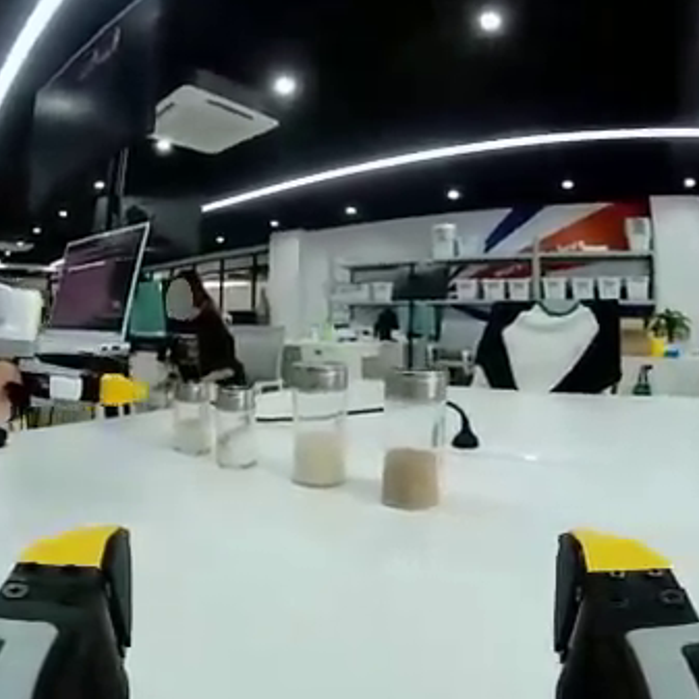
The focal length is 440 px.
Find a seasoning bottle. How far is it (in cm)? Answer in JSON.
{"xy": [322, 382], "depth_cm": 41.4}
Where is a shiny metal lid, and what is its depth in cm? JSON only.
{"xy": [411, 386], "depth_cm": 36.1}
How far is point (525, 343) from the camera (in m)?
1.213
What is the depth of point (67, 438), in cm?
52.6
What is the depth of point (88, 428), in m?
0.593
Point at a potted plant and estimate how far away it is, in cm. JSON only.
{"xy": [668, 328], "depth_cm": 243.8}
